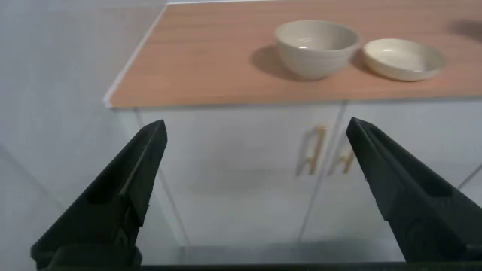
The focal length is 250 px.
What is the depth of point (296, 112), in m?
0.43
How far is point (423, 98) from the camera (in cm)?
42.8
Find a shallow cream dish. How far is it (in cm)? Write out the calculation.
Pixel: (404, 58)
Endpoints: (365, 56), (444, 64)
Size in pixels = √((444 - 365)² + (64 - 56)²) = 79 px
Actual size ≈ 14.9 cm
Distance from the camera = focal length × actual size / size in pixels = 250 × 14.9 / 79 = 47.2 cm
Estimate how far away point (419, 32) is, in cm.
56.7
